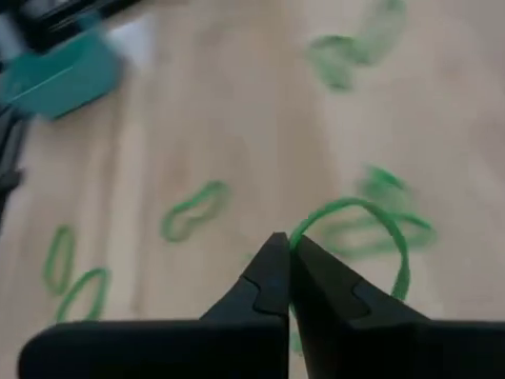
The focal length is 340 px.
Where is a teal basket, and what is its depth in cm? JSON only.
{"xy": [55, 80], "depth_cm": 40.9}
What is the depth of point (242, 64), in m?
0.38
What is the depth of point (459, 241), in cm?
22.6
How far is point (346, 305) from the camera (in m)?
0.06
